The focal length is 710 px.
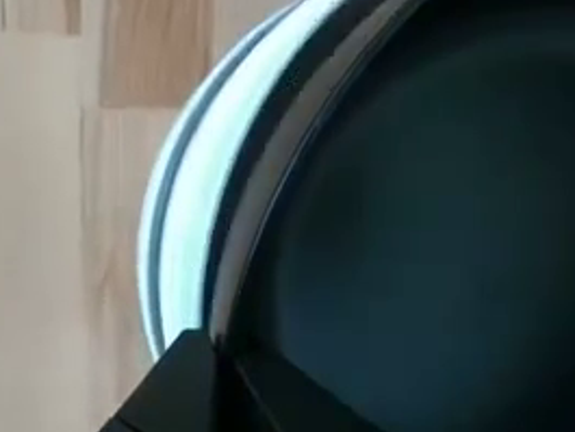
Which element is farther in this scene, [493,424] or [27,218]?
[27,218]

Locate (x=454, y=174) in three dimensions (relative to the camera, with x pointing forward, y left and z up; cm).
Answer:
(15.0, -3.3, 0.8)

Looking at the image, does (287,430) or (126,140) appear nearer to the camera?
(287,430)

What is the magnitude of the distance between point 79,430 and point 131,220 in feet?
0.25

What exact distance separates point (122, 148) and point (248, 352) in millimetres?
150

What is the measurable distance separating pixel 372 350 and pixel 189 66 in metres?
0.13

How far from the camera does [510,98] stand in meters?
0.15

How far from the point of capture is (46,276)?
0.735ft

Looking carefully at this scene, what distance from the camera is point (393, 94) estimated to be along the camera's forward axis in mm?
141

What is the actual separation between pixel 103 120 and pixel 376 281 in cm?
12.1

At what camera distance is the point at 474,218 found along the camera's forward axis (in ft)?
0.50

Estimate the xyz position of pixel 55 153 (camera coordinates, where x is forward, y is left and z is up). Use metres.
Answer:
(0.222, 0.076, 0.021)

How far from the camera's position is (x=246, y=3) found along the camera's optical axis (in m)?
0.25

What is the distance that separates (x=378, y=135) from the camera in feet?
0.47

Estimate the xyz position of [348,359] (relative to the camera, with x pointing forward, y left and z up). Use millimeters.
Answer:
(147, -12, -29)

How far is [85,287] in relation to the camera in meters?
0.23

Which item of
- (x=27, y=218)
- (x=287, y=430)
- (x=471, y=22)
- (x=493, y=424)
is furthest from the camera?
(x=27, y=218)

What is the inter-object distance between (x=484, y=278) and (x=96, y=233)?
128mm

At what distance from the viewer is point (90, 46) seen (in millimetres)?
225

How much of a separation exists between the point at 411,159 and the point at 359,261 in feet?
0.07

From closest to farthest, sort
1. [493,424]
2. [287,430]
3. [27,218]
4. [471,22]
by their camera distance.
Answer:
[287,430] → [471,22] → [493,424] → [27,218]

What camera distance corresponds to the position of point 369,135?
14.1 cm
